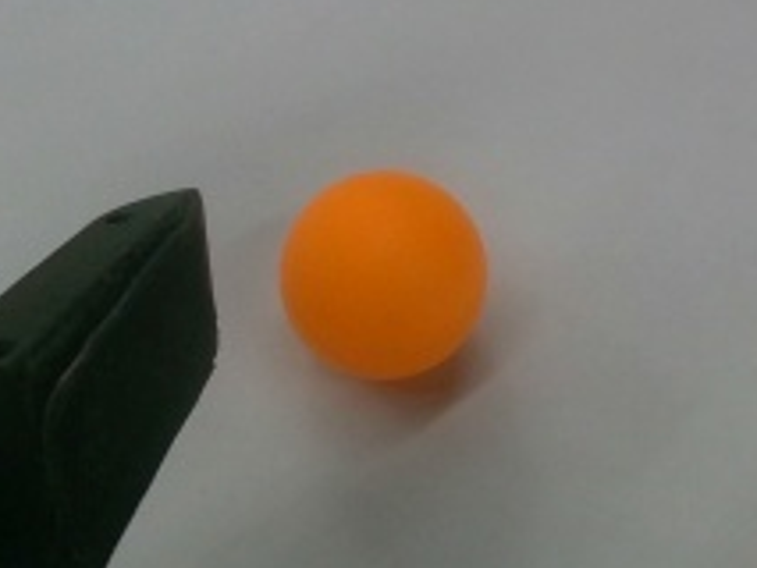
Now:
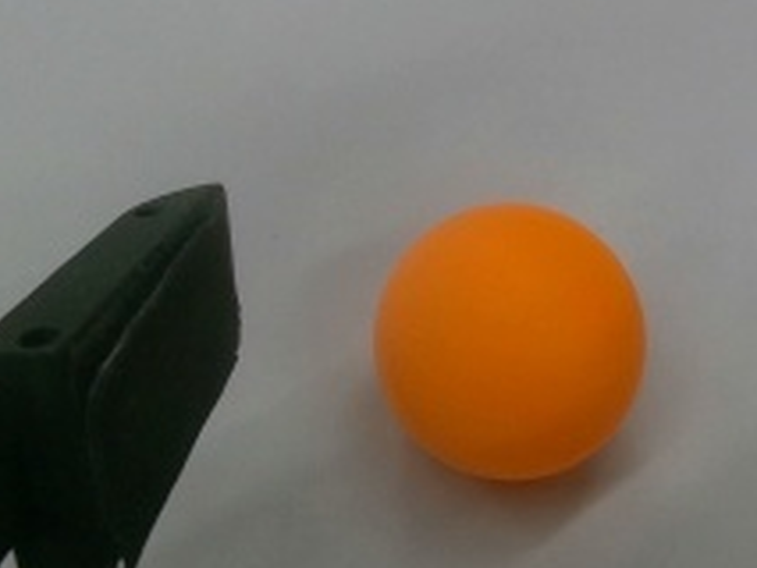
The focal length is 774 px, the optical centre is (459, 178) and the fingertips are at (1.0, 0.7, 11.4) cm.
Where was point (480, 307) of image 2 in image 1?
[357, 247]
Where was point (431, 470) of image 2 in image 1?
[332, 384]
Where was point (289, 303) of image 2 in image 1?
[218, 270]
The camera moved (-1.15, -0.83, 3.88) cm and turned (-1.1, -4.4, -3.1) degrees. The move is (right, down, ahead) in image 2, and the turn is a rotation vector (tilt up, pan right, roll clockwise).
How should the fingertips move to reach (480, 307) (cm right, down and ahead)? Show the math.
Same point in image 1: (357, 247)
Lens distortion: small
Corrected for the turn = (357, 247) rotated by (1.1, 4.4, 3.1) degrees = (414, 228)
Shift in y = 228 - 307 = -79 px
Pixels from centre = 228 - 178 = 50 px
Depth = (focal length · move down - pixels from centre · move ahead) / shift = (774 · (-0.83) - 50 · 3.88) / (-79) = (-642.42 - 194) / (-79) = -836.42 / (-79) = 10.6 cm
Right of the camera = (x - centre x) · depth / focal length = (480 - 459) · 10.6 / 774 = 0.3 cm
Down from the camera = (y - centre y) · depth / focal length = (307 - 178) · 10.6 / 774 = 1.8 cm
From the fingertips = (right, down, depth) - fingertips = (0.3, 1.8, 10.6) - (1.0, 0.7, 11.4) = (-0.7, 1.1, -0.8) cm
Would the fingertips close on that exact spot? yes
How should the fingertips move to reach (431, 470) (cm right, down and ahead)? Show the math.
Same point in image 1: (332, 384)
Lens distortion: small
Corrected for the turn = (332, 384) rotated by (1.1, 4.4, 3.1) degrees = (382, 361)
Shift in y = 361 - 470 = -109 px
Pixels from centre = 361 - 178 = 183 px
Depth = (focal length · move down - pixels from centre · move ahead) / shift = (774 · (-0.83) - 183 · 3.88) / (-109) = (-642.42 - 710.04) / (-109) = -1352.46 / (-109) = 12.4 cm
Right of the camera = (x - centre x) · depth / focal length = (431 - 459) · 12.4 / 774 = -0.4 cm
Down from the camera = (y - centre y) · depth / focal length = (470 - 178) · 12.4 / 774 = 4.7 cm
From the fingertips = (right, down, depth) - fingertips = (-0.4, 4.7, 12.4) - (1.0, 0.7, 11.4) = (-1.4, 4.0, 1.0) cm
Would the fingertips close on that exact spot? no
